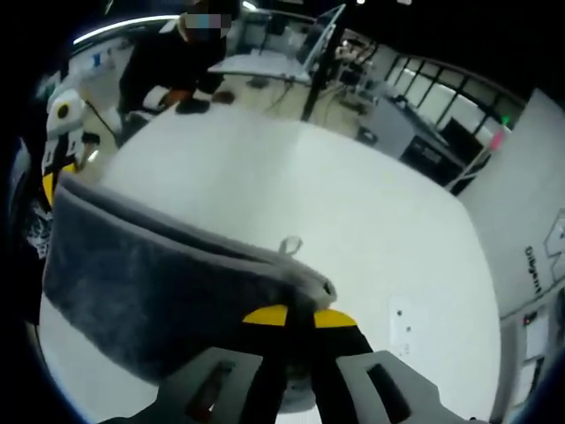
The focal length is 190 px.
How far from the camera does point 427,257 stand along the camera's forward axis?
31.4 centimetres

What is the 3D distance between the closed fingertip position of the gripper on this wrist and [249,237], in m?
0.133

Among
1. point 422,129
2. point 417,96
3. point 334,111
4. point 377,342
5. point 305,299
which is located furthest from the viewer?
point 417,96

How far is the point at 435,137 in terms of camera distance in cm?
149.7

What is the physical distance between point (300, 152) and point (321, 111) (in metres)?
2.654

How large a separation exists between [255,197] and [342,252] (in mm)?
151

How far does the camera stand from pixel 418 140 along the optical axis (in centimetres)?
152.1

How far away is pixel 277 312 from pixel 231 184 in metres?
0.227

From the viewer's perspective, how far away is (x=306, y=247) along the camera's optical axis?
251mm

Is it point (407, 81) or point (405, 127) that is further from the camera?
point (407, 81)

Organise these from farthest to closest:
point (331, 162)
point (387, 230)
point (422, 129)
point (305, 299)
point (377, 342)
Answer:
point (422, 129) > point (331, 162) > point (387, 230) > point (377, 342) > point (305, 299)

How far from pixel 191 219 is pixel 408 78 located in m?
5.912

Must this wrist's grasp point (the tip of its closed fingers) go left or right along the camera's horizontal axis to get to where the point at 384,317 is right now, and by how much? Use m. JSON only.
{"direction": "right", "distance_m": 0.117}

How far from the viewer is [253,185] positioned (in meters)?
0.290

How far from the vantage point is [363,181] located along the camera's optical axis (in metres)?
0.386

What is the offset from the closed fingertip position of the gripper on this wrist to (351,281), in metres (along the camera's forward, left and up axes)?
(0.112, -0.068, -0.029)

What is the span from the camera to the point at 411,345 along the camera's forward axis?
0.196 metres

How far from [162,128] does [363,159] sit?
1.667 ft

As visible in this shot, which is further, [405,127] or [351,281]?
[405,127]

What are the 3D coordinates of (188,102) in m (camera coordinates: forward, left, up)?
(0.372, 0.284, 0.316)

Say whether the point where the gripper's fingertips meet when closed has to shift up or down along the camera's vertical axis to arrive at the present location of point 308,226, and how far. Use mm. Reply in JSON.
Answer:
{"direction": "up", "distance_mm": 46}

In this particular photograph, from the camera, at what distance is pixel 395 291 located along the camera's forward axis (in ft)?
0.812

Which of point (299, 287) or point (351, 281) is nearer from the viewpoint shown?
point (299, 287)

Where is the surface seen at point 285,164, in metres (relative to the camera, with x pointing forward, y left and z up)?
(0.341, 0.015, 0.104)

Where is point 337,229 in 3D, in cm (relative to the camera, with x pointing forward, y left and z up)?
(28.6, -6.8, -1.4)

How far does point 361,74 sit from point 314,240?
499.0 centimetres

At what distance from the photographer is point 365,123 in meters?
2.265
